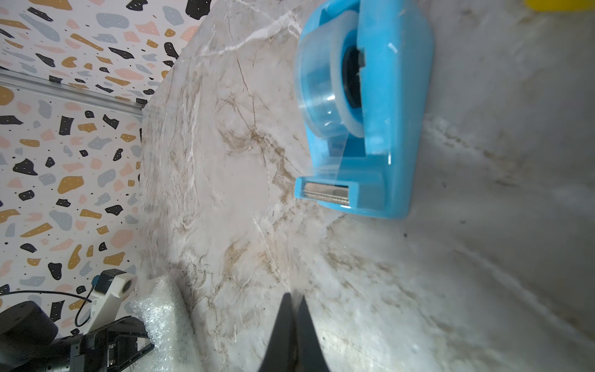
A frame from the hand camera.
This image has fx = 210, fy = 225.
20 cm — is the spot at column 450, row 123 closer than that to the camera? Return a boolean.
True
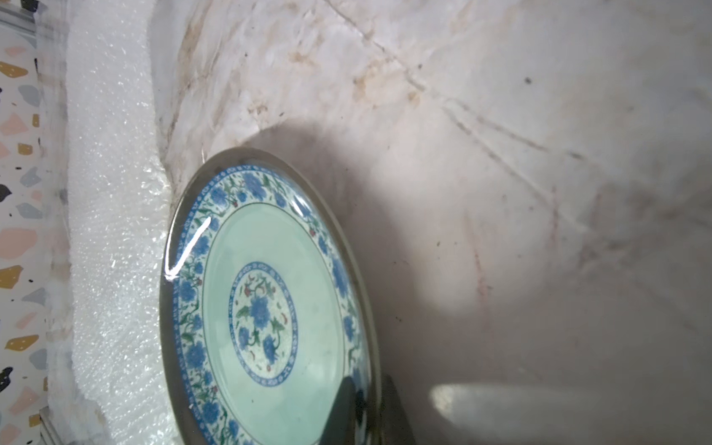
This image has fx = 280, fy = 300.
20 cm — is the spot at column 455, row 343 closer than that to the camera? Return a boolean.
True
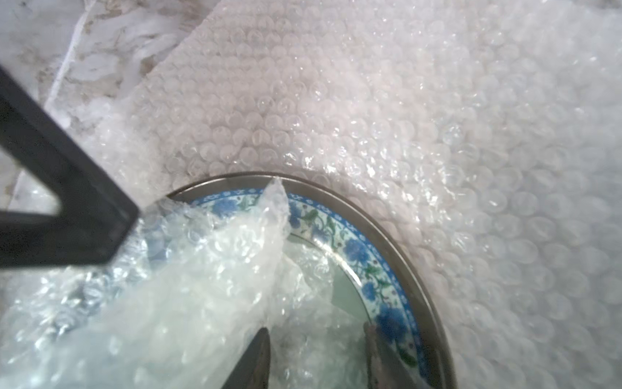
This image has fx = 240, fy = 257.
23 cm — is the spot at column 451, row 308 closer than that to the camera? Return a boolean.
True
